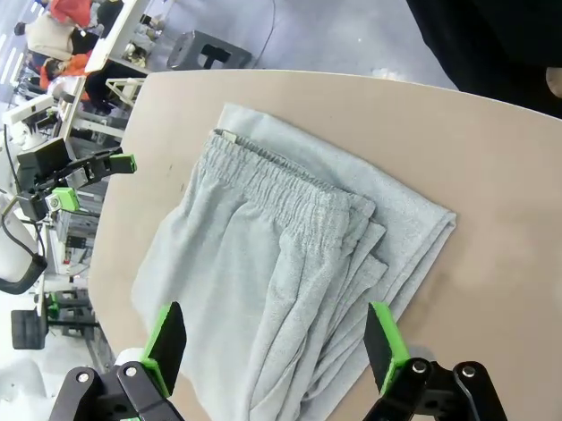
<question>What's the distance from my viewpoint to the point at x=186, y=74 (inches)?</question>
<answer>About 21 in.</answer>
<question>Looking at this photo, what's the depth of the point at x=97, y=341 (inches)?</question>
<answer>About 112 in.</answer>
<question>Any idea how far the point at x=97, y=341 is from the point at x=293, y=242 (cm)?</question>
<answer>About 351 cm.</answer>
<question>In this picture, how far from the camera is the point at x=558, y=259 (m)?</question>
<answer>About 0.15 m.</answer>
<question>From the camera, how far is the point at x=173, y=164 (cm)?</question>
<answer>About 50 cm.</answer>
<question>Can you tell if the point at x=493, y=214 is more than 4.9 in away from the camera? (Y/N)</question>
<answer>Y.</answer>
